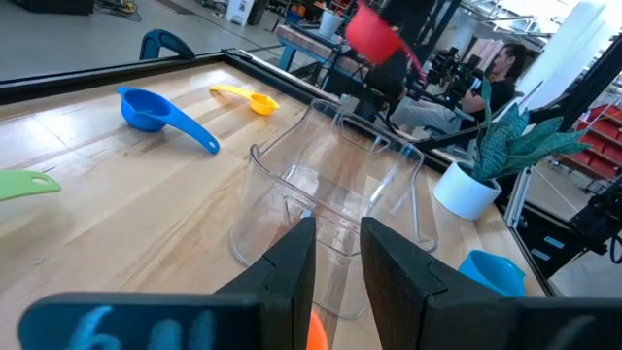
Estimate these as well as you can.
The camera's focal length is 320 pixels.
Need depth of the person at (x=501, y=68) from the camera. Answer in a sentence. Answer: Along the camera's viewing axis, the person at (x=501, y=68) is 2733 mm out.
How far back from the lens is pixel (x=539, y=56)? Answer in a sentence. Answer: In this image, the depth of pixel (x=539, y=56) is roughly 3417 mm.
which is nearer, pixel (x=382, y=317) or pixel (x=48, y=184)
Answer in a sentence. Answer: Between pixel (x=382, y=317) and pixel (x=48, y=184), the one that comes first in depth is pixel (x=382, y=317).
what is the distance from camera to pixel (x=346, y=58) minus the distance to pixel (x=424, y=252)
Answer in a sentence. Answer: The depth gap between pixel (x=424, y=252) and the farther pixel (x=346, y=58) is 1671 mm.
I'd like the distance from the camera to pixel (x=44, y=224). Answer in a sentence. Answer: Pixel (x=44, y=224) has a depth from the camera of 246 mm.
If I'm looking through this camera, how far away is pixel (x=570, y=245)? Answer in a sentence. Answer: Pixel (x=570, y=245) appears at a camera distance of 766 mm.
